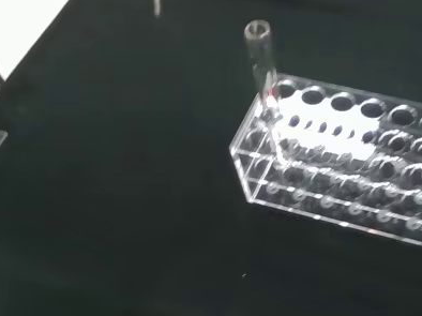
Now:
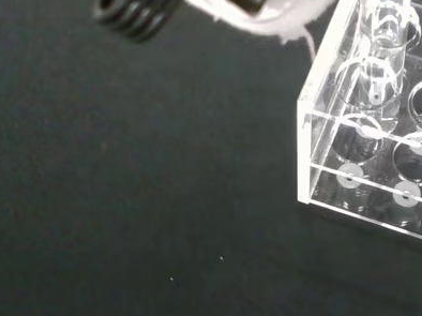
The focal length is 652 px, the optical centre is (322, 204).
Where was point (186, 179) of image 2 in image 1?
[176, 193]
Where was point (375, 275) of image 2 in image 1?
[268, 232]
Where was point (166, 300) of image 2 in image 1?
[165, 248]
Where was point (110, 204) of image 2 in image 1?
[139, 206]
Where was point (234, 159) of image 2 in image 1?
[200, 182]
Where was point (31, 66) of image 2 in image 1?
[102, 145]
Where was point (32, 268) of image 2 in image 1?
[102, 237]
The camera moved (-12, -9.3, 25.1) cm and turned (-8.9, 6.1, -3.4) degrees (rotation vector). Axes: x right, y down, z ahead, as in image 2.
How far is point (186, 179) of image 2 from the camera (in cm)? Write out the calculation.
Same point in image 1: (176, 193)
Lens distortion: small
Corrected for the turn = (176, 193) rotated by (8.9, -6.1, 3.4) degrees = (102, 77)
Disparity in y = 77 - 179 = -102 px
Pixels from centre = 77 - 204 = -127 px
Depth = (focal length × move down - pixels from centre × move ahead) / disparity = (652 × (-9.3) - (-127) × 25.1) / (-102) = (-6063.6 - (-3187.7)) / (-102) = -2875.9 / (-102) = 28.2 cm
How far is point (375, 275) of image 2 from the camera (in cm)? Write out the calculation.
Same point in image 1: (268, 232)
Lens distortion: small
Corrected for the turn = (268, 232) rotated by (8.9, -6.1, 3.4) degrees = (198, 125)
Disparity in x = 198 - 375 = -177 px
Pixels from centre = 198 - 322 = -124 px
Depth = (focal length × move right - pixels from centre × move ahead) / disparity = (652 × (-12) - (-124) × 25.1) / (-177) = (-7824 - (-3112.4)) / (-177) = -4711.6 / (-177) = 26.6 cm
